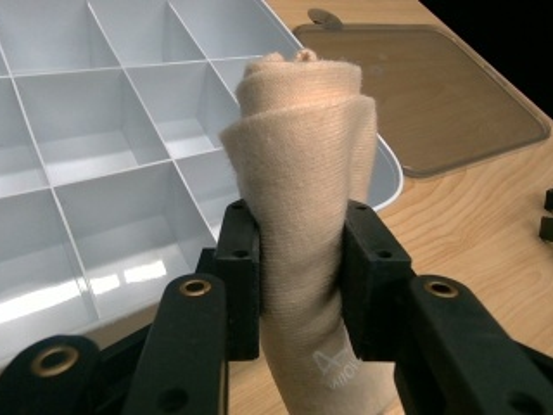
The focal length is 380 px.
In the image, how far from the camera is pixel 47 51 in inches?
10.56

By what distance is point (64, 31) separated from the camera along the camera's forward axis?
0.265m

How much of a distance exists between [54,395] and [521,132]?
56.3cm

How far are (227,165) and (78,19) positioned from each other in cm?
15.9

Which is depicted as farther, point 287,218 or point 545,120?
point 545,120

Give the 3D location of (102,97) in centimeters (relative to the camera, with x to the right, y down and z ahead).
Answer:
(-11.4, -7.2, 24.0)

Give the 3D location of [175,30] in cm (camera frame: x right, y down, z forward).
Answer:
(-8.1, -14.1, 29.4)

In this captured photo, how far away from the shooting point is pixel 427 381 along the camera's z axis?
6.6 centimetres

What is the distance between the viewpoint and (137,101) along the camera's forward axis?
0.739 feet

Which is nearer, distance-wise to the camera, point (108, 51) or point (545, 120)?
point (108, 51)

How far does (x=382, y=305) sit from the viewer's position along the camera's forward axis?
77mm

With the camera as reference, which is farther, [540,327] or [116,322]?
[540,327]

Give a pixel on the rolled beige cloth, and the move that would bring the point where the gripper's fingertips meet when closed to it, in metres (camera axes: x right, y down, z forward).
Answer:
(299, 173), offset (0.001, -0.015, -0.033)

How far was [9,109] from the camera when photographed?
212 millimetres

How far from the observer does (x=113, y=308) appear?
20.2 cm

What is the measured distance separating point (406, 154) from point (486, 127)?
0.524 feet

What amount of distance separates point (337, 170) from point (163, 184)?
15.2 centimetres

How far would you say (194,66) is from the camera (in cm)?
26.1
